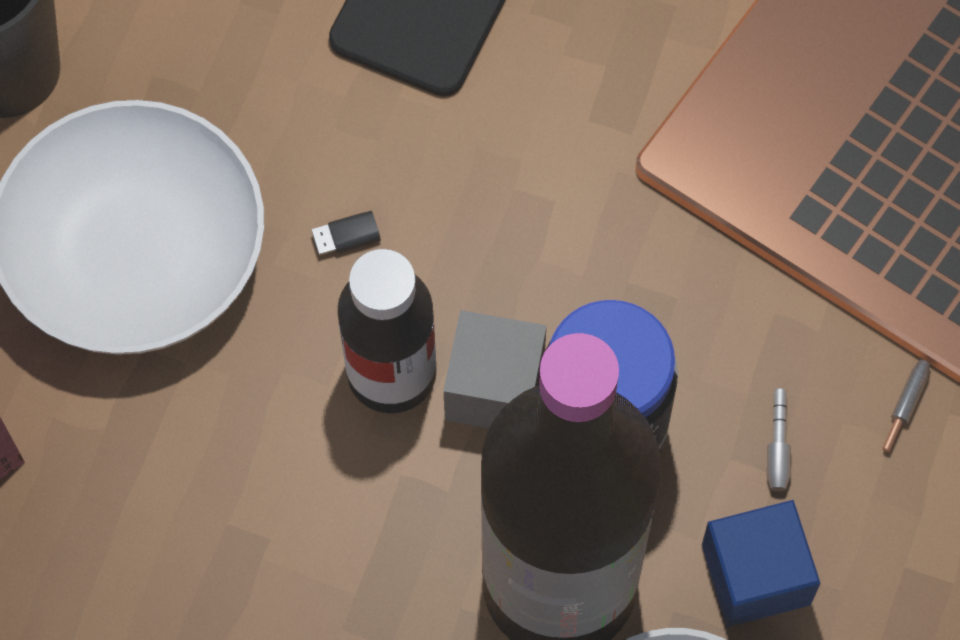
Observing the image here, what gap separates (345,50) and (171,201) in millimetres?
123

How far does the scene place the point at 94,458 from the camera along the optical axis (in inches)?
50.56

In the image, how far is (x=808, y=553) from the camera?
1220mm

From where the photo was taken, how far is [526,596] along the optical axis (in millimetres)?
1157

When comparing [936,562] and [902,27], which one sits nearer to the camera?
[936,562]

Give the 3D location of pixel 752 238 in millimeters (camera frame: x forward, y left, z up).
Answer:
(1313, -139, 42)

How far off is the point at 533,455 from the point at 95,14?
0.457 metres

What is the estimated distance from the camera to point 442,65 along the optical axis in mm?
1354

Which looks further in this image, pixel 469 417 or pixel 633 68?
pixel 633 68

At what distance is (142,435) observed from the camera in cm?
128.9

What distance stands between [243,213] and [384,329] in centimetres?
14.6

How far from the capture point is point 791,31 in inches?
53.38

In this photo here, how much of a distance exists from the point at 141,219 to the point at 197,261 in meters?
0.038

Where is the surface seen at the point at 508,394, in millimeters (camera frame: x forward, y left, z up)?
(1250, -14, -36)

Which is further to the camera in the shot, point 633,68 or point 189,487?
point 633,68

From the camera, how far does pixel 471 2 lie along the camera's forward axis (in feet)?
4.486

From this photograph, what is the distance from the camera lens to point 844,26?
1.357 m
